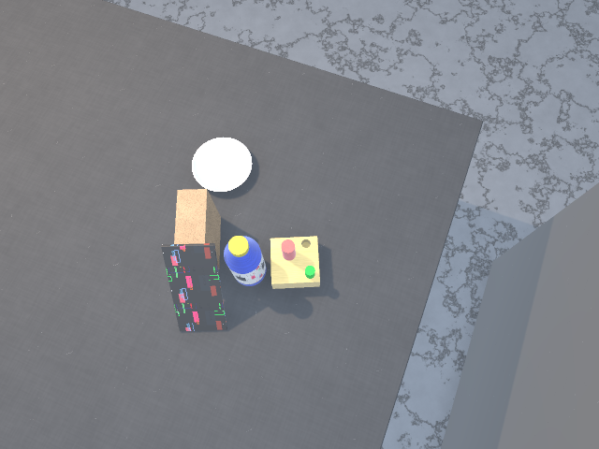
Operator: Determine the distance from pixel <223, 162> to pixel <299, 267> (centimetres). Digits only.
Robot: 26.2
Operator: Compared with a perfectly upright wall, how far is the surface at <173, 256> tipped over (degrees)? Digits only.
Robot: 38
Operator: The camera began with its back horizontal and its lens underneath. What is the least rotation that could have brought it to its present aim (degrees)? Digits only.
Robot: 19
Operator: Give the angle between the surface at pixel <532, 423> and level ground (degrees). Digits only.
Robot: 90
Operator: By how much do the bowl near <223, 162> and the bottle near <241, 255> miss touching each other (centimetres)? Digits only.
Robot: 12.1
